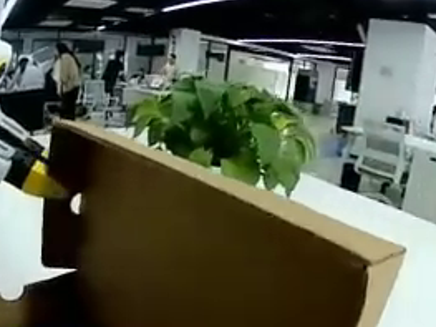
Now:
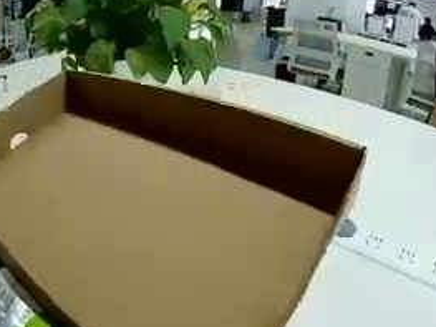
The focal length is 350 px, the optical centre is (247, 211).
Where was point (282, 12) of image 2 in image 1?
[352, 109]
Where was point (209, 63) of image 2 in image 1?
[293, 180]
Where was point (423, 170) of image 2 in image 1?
out of view
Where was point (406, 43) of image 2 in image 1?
out of view
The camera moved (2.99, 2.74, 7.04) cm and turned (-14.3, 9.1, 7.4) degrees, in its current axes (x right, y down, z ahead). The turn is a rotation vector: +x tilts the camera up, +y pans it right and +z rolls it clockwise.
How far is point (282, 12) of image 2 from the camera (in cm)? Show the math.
Match in image 1: (352, 109)
Lens distortion: too large to triangulate
Estimated depth ≈ 489.5 cm
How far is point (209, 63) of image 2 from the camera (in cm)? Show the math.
Match in image 1: (293, 180)
Lens distortion: too large to triangulate
Estimated depth ≈ 55.1 cm
